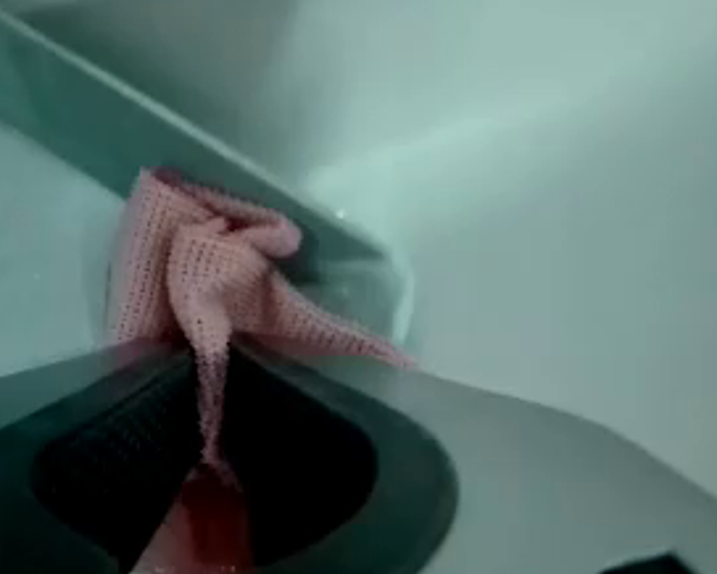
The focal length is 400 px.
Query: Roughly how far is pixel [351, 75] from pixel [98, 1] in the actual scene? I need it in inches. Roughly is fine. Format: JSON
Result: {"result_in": 3}
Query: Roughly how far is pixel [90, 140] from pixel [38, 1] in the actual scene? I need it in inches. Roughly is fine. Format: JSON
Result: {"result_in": 2}
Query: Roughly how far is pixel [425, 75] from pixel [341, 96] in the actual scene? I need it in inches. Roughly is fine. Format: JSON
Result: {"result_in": 1}
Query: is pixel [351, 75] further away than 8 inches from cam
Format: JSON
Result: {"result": false}
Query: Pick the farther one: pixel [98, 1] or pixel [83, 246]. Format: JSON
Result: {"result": "pixel [83, 246]"}
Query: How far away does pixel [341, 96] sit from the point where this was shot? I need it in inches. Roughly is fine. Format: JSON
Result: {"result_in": 4}
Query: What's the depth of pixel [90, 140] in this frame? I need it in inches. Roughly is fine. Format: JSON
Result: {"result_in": 4}
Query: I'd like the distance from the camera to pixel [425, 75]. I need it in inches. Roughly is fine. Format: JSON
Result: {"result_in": 3}
